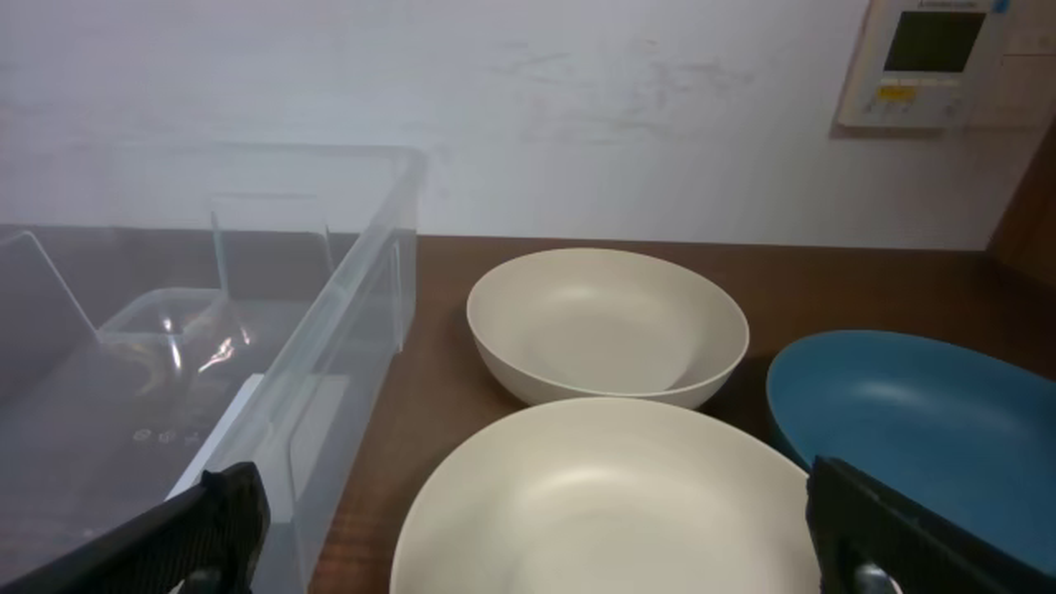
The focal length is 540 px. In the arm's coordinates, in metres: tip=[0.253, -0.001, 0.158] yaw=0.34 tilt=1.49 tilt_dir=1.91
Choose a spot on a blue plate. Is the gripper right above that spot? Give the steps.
Blue plate: at (900, 403)
Where the gripper would land: below the image
Error right in the image: about 0.269 m
Error up in the image: about 0.225 m
Image right, in the arm's axes = (cos(yaw), sin(yaw)) = (cos(0.34), sin(0.34)) = (0.943, 0.333)
Image up, in the arm's axes = (-sin(yaw), cos(yaw)) = (-0.333, 0.943)
Move = error right * image right + error up * image up = 0.269 * (0.943, 0.333) + 0.225 * (-0.333, 0.943) = (0.179, 0.302) m
New position = tip + move = (0.253, -0.001) + (0.179, 0.302) = (0.432, 0.301) m
Length of the move = sqrt(0.179^2 + 0.302^2) = 0.351 m
Lined up (within 0.02 m)? 0.351 >= 0.02, so no
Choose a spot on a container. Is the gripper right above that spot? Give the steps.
Container: at (207, 314)
Where the gripper would land: below the image
Error right in the image: about -0.264 m
Error up in the image: about 0.317 m
Image right, in the arm's axes = (cos(yaw), sin(yaw)) = (cos(0.34), sin(0.34)) = (0.943, 0.333)
Image up, in the arm's axes = (-sin(yaw), cos(yaw)) = (-0.333, 0.943)
Move = error right * image right + error up * image up = -0.264 * (0.943, 0.333) + 0.317 * (-0.333, 0.943) = (-0.355, 0.211) m
New position = tip + move = (0.253, -0.001) + (-0.355, 0.211) = (-0.102, 0.210) m
Length of the move = sqrt((-0.355)^2 + 0.211^2) = 0.413 m
Lined up (within 0.02 m)? 0.413 >= 0.02, so no
